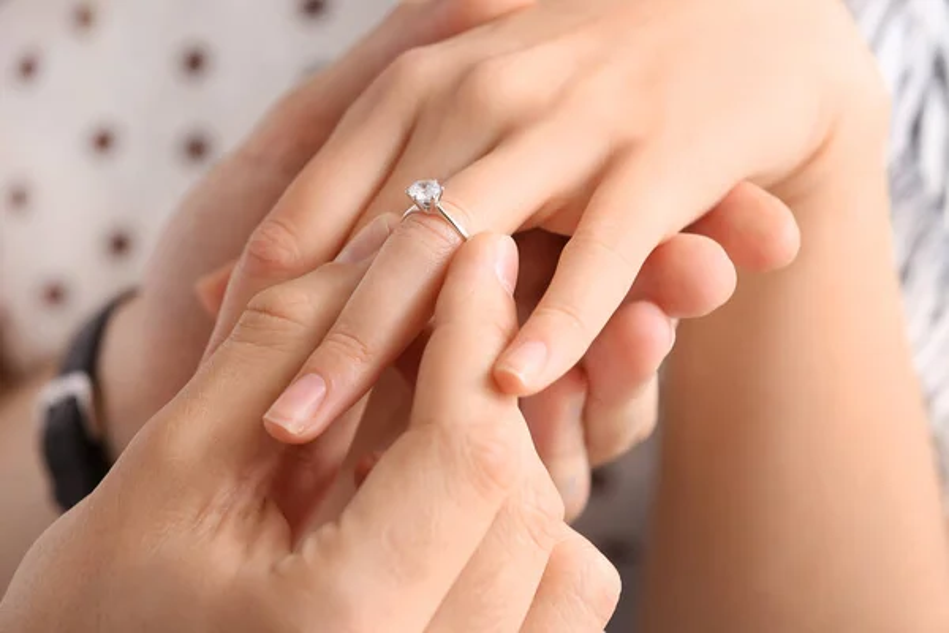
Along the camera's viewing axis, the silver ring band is 328 mm out.
